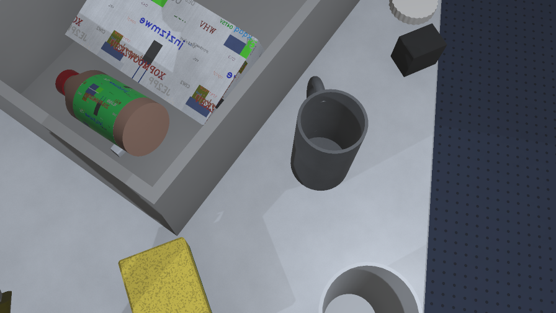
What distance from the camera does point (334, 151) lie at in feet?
1.443

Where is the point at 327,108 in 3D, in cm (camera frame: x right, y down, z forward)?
(4.9, -4.8, 49.3)

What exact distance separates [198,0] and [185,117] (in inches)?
6.48

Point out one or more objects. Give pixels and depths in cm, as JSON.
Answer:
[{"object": "box", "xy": [169, 49], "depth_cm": 51.1}, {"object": "block", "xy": [418, 49], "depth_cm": 56.1}, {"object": "mug", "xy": [327, 131], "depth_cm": 54.2}, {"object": "bottle", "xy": [114, 110], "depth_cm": 47.9}]

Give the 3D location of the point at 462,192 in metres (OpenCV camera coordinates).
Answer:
(0.518, 0.100, 1.386)

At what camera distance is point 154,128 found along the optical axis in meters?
0.502

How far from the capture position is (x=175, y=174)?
0.416m

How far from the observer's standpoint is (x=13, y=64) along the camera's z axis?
53.4 cm

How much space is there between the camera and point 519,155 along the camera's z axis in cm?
143.3

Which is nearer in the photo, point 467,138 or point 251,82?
point 251,82

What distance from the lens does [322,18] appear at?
53.1 cm

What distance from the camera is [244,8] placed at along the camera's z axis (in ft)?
2.042

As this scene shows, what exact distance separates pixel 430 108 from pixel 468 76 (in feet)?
3.429

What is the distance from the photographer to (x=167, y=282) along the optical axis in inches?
18.12

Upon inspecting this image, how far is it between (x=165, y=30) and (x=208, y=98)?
87mm

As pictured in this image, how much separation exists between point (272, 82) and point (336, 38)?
0.154 m

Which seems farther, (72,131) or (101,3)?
(101,3)

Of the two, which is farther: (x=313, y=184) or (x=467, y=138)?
(x=467, y=138)
